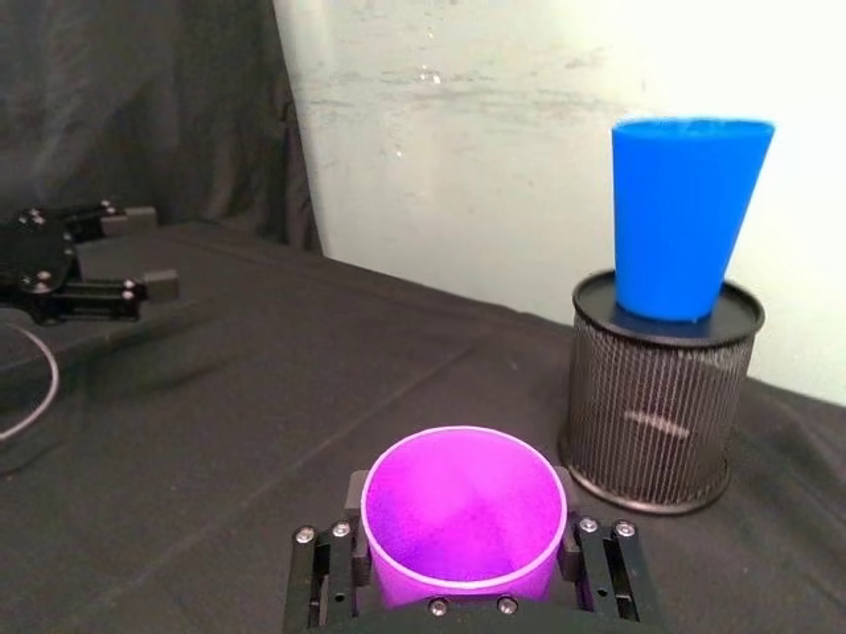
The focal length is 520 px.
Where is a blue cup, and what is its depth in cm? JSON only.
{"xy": [685, 172], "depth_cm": 20.0}
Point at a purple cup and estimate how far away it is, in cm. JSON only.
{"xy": [465, 505], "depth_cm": 16.5}
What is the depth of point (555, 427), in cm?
31.8
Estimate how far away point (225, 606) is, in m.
0.224
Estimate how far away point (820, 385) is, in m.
0.598
